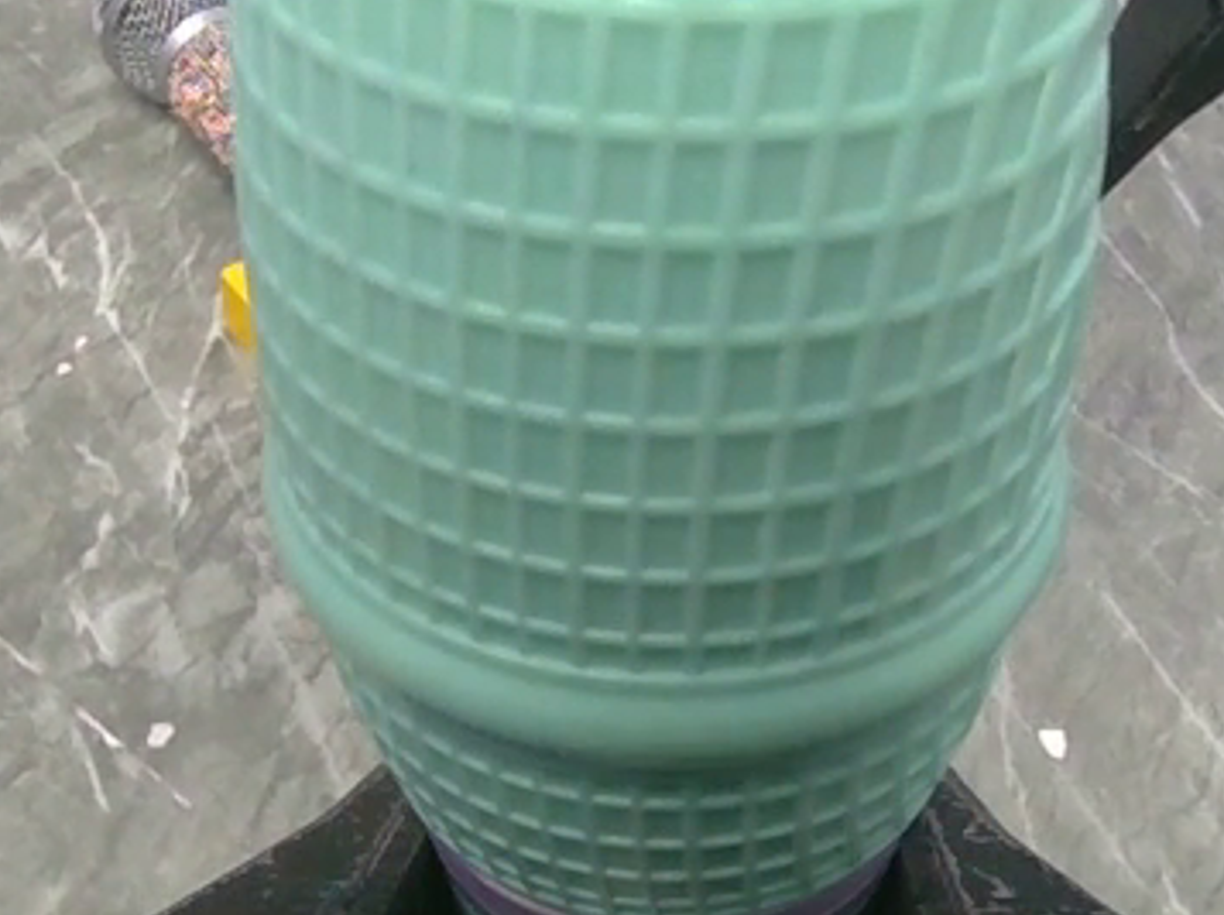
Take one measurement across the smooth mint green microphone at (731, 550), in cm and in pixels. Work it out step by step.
Real size ≈ 4.1 cm
Endpoints: (282, 550), (1054, 550)
Size in the image = 1054 − 282 = 772 px
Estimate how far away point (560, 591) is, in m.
0.068
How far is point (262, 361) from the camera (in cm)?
7.2
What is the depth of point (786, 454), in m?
0.064
